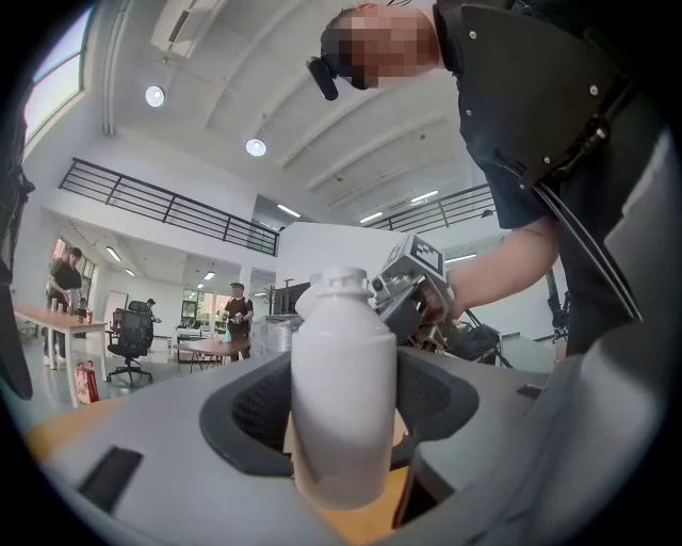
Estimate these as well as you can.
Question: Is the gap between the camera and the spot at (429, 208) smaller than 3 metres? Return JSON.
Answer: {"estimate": false}

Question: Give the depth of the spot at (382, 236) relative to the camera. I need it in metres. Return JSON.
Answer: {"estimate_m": 3.263}

